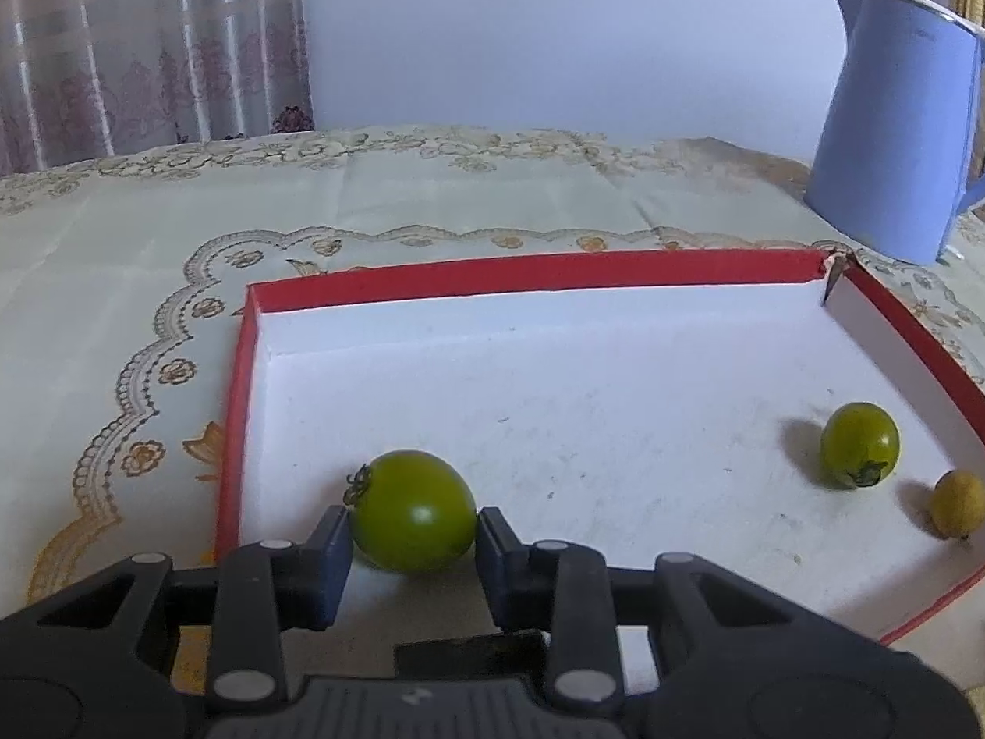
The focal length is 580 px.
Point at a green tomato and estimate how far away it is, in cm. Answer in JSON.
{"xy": [412, 510], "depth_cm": 14.1}
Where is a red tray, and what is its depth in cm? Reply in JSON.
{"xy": [509, 268], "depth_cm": 24.1}
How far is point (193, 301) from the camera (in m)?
0.28
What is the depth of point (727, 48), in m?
0.80
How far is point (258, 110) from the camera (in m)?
1.09
